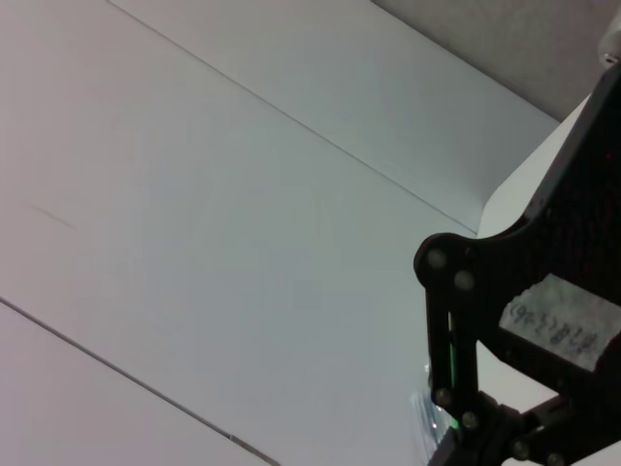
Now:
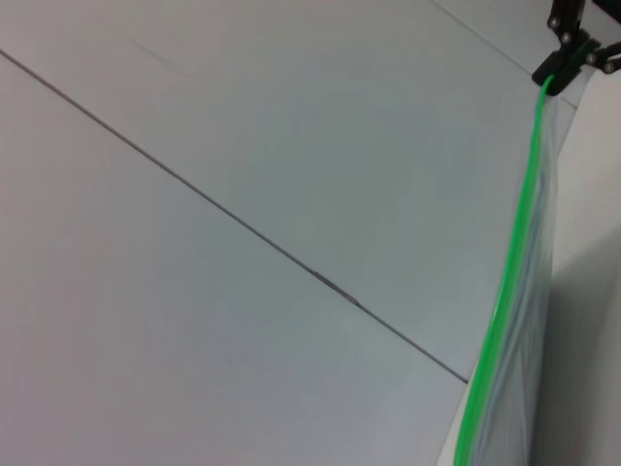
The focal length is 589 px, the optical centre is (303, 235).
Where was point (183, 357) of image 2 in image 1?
out of view
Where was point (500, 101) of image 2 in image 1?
[405, 232]
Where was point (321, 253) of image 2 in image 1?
[239, 411]
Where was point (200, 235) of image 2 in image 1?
[101, 407]
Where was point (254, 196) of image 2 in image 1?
[163, 354]
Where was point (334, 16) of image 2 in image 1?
[238, 161]
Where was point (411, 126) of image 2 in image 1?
[323, 264]
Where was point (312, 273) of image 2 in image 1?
[230, 435]
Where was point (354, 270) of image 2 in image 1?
[276, 425]
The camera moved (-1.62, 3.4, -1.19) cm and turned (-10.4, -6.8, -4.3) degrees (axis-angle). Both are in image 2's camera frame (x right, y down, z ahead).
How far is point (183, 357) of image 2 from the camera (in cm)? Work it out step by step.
Same point in image 1: out of view, so can't triangulate
Depth by eye ≈ 43.5 cm
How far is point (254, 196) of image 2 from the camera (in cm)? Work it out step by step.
Same point in image 1: (163, 354)
Lens distortion: small
Corrected for the turn = (163, 354) rotated by (10.4, 6.8, 4.3) degrees = (233, 236)
Shift in y = 236 − 196 = 40 px
Pixels from centre = 236 − 235 = 1 px
Depth = (focal length × move down − pixels from centre × move ahead) ÷ shift = (589 × 3.4 − 1 × (-1.19)) ÷ 40 = (2002.6 − (-1.19)) ÷ 40 = 2003.79 ÷ 40 = 50.1 cm
